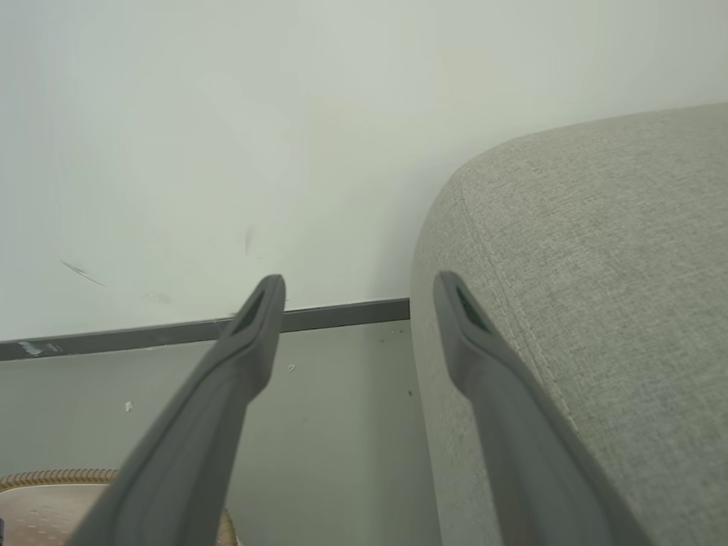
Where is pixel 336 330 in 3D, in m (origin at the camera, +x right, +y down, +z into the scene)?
(-0.044, 0.091, 0.593)

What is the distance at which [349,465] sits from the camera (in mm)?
442

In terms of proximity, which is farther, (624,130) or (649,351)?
(624,130)

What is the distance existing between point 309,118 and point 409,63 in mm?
107

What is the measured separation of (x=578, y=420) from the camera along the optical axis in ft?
0.424

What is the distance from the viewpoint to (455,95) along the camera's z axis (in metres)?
0.362

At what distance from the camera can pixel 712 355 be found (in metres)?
0.120

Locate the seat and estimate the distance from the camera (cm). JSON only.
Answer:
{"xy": [651, 304], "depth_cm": 13.9}

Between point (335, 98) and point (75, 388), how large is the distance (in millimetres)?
602

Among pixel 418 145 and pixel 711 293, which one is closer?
pixel 711 293

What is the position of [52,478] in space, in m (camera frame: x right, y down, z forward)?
(-0.280, 0.186, 0.307)

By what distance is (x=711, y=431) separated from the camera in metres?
0.108

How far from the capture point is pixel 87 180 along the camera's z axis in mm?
405

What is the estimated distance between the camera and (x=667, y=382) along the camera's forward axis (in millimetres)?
121

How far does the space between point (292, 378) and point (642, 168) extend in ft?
1.544

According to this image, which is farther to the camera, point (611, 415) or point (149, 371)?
point (149, 371)

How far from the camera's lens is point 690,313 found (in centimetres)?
13.2

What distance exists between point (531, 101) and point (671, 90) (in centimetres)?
13.5
